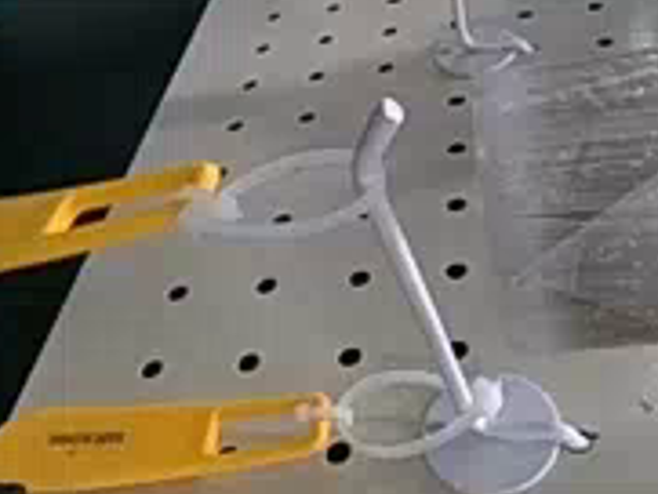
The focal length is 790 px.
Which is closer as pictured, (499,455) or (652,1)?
(499,455)

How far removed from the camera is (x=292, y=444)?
0.623 ft

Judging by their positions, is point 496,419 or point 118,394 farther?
point 118,394

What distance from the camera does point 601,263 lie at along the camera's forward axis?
10.7 cm

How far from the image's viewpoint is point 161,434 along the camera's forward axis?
202 mm

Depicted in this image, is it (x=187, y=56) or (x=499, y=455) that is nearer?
(x=499, y=455)

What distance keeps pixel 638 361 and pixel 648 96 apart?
0.100 m

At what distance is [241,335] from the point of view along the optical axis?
23.2cm

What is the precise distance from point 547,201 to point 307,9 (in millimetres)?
284

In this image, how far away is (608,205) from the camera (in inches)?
4.24

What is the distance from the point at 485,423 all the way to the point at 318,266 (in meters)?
0.082

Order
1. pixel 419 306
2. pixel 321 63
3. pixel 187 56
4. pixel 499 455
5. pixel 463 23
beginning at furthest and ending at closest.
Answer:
pixel 187 56
pixel 321 63
pixel 463 23
pixel 499 455
pixel 419 306

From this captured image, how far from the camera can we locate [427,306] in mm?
154

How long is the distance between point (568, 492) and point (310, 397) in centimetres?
6.3

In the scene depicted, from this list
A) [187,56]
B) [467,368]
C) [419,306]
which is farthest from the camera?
[187,56]

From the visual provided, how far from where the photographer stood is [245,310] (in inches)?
9.41

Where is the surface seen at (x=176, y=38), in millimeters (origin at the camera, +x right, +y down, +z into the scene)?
(-76, -105, 400)

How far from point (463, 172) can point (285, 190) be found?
62 millimetres

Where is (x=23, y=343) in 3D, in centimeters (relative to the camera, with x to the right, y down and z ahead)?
(-9.5, 3.0, 25.8)

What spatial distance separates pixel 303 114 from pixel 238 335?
0.109 metres

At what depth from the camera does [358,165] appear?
0.125 meters

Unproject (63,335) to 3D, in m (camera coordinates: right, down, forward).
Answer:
(-0.080, 0.027, 0.250)

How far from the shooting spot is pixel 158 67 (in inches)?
15.00
